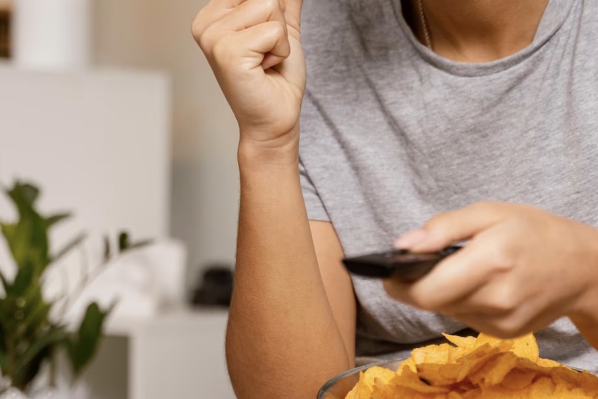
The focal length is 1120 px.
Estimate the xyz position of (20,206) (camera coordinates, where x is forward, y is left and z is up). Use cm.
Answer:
(175, 43, -1)

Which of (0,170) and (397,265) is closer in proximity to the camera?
(397,265)

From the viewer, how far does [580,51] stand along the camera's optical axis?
1.07 metres

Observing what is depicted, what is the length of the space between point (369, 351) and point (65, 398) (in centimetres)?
79

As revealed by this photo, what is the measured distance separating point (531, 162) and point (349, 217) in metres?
0.20

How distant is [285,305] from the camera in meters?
0.97

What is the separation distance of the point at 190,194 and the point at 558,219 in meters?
1.95

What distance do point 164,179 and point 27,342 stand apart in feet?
2.06

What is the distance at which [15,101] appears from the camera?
2211 mm

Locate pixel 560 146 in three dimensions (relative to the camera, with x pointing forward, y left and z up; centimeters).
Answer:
(106, -25, 5)

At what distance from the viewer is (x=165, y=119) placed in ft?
7.78

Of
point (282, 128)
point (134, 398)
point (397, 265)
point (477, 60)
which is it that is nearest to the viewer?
point (397, 265)

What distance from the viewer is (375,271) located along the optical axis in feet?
1.93

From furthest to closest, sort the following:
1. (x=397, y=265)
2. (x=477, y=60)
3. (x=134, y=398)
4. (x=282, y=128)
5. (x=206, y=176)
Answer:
(x=206, y=176) > (x=134, y=398) > (x=477, y=60) > (x=282, y=128) > (x=397, y=265)

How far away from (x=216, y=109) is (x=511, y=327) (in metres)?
1.89

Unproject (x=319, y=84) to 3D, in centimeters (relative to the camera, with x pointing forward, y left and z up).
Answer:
(121, -2, 12)

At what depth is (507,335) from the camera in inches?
25.5

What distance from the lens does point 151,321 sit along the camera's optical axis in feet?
6.62

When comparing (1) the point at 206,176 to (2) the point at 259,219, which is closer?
(2) the point at 259,219

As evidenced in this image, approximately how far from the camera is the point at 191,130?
2557 millimetres

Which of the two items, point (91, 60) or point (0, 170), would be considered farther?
point (91, 60)

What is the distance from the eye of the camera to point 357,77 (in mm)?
1189

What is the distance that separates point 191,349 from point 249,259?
113cm
